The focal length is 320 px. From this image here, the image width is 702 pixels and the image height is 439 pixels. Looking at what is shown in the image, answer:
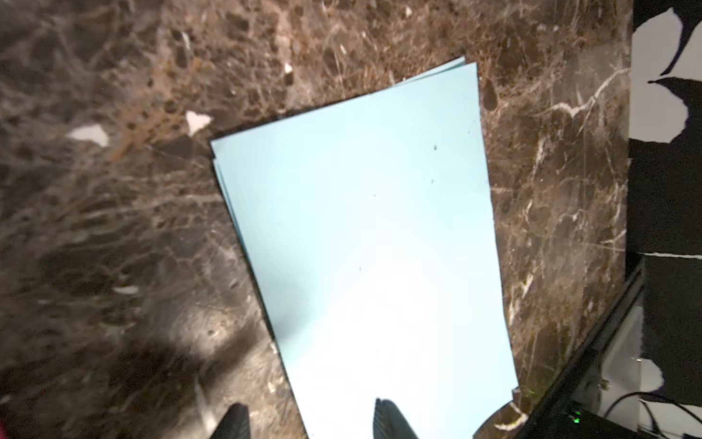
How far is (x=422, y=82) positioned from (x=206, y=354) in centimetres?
14.7

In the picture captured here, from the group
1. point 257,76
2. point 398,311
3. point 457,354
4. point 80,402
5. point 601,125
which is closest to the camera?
point 80,402

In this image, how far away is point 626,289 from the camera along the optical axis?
0.462m

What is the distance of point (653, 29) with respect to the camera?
0.445 m

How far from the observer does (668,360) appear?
0.528m

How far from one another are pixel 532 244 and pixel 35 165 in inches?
11.38

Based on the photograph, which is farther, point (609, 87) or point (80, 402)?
point (609, 87)

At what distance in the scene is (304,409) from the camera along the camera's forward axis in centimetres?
12.8

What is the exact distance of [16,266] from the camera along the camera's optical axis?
0.067 metres

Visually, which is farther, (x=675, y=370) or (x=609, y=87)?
(x=675, y=370)

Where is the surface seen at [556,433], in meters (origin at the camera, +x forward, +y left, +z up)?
(0.291, -0.171, -0.170)

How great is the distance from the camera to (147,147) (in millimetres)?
85

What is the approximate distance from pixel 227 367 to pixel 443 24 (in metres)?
0.178

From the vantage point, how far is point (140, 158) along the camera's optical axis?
3.32 inches

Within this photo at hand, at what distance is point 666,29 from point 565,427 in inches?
17.24

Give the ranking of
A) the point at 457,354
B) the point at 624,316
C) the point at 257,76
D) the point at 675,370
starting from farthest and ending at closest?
the point at 675,370
the point at 624,316
the point at 457,354
the point at 257,76

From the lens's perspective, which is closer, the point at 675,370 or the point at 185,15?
the point at 185,15

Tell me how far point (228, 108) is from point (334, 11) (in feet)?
0.193

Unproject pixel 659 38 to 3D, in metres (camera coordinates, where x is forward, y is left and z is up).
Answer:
(0.444, -0.359, 0.199)

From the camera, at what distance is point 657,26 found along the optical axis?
0.442 m

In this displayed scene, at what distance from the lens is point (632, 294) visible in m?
0.474

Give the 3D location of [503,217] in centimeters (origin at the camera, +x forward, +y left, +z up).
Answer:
(23.1, -9.9, 0.0)

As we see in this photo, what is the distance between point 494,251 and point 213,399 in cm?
18.9
